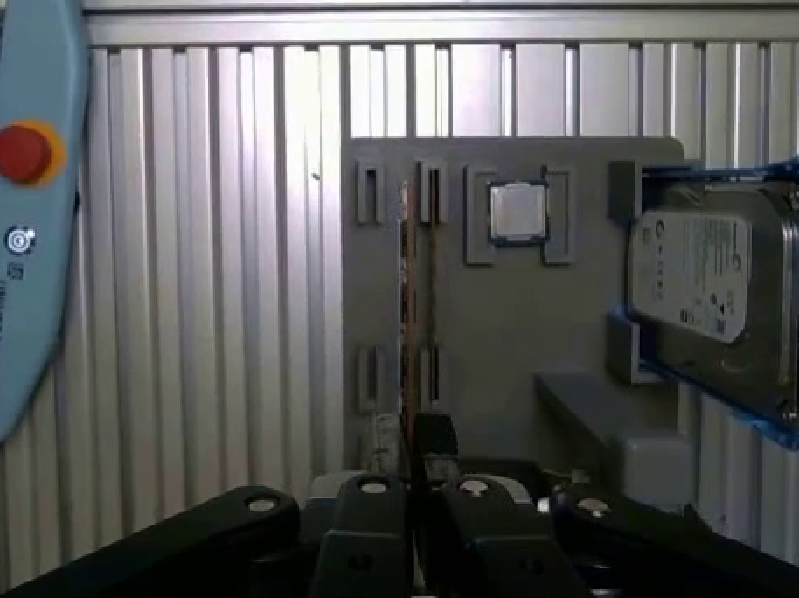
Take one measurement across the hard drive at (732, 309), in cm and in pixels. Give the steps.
Physical size ~ 10.5 cm
Edge pixels: (722, 396), (748, 171)
Size in the image = sqrt((748 - 722)**2 + (396 - 171)**2) = 226 px
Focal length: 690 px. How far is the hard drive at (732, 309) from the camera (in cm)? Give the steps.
Depth = focal length * physical size / size in the image = 690 * 10.5 / 226 = 32.1 cm
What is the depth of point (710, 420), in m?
0.432
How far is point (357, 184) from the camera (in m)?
0.410
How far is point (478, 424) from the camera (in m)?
0.422
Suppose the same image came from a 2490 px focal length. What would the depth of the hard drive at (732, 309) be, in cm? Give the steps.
Depth = focal length * physical size / size in the image = 2490 * 10.5 / 226 = 115.7 cm
